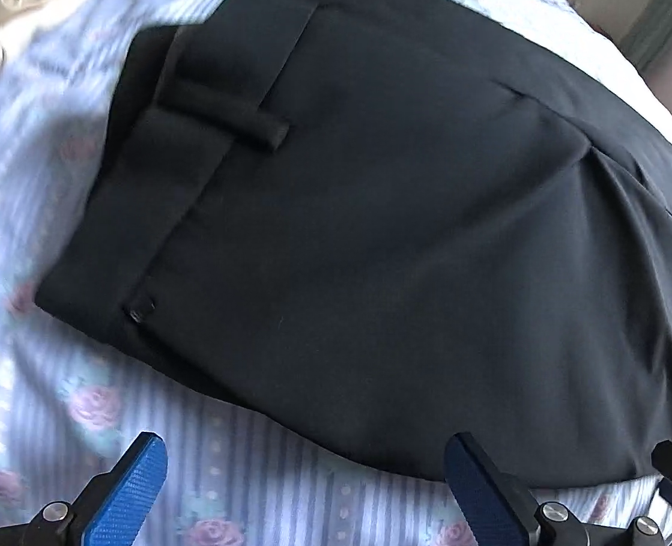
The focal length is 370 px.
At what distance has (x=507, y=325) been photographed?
0.145 metres

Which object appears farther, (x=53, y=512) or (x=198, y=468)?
(x=198, y=468)

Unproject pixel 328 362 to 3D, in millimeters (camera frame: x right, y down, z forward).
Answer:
(-2, 31, 125)

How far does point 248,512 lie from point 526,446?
12.0cm

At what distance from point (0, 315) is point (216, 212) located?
0.116 metres

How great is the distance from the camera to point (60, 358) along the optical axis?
12.0cm

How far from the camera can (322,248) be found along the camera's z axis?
13.5 cm

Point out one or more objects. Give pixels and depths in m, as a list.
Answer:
- waistband (166, 168): 0.128 m
- striped floral bedsheet (250, 504): 0.117 m
- black pants (400, 240): 0.144 m

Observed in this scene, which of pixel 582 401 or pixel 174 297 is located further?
pixel 582 401

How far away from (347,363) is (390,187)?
0.237ft

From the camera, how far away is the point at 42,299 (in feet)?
0.370

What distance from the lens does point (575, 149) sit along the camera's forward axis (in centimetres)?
19.3

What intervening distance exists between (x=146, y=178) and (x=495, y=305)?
0.149 metres

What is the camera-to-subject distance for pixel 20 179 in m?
0.146

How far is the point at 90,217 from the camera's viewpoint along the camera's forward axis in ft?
0.401

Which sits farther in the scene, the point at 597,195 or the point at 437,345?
the point at 597,195

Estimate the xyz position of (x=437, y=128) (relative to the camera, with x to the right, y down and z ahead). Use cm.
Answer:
(4.8, -6.9, 16.1)

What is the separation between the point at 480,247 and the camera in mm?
152
